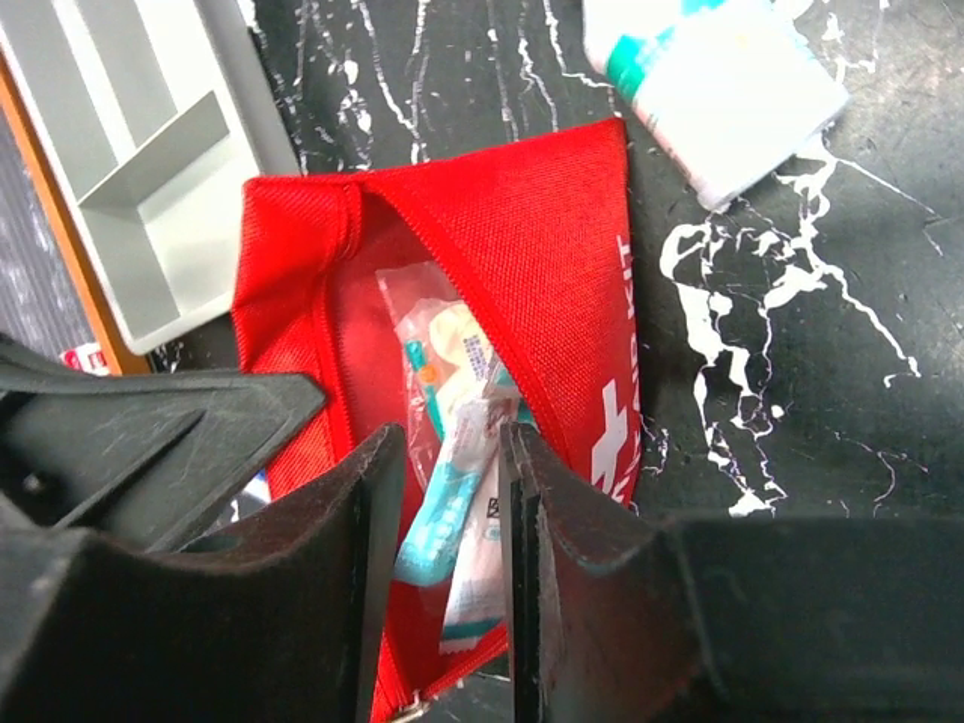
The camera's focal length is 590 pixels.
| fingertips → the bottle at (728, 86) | 11.8 cm |
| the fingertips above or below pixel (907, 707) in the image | above |
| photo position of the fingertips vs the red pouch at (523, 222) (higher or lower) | lower |
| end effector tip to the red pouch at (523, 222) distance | 5.8 cm |
